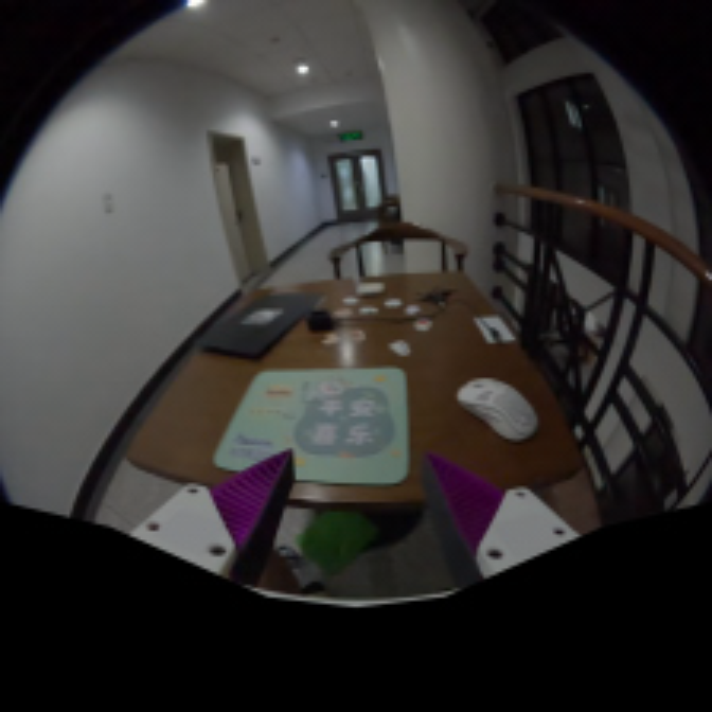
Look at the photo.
Work out whether the white mouse seen at <497, 405> or the chair seen at <395, 233> is the more distant one. Answer: The chair.
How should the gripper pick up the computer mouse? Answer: Gently, by its sides.
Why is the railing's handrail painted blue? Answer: It isn't blue; it's brown.
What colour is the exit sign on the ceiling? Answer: The sign is green.
